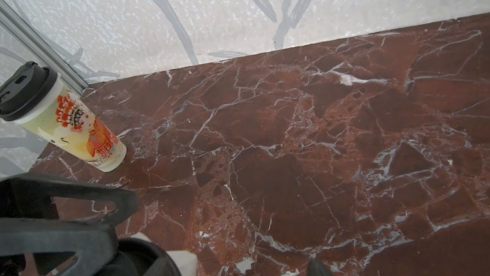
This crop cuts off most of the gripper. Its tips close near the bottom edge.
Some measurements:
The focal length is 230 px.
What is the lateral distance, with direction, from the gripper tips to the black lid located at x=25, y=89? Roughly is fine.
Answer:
Left 28 cm.
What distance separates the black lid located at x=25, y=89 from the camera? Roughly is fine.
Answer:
30 cm.
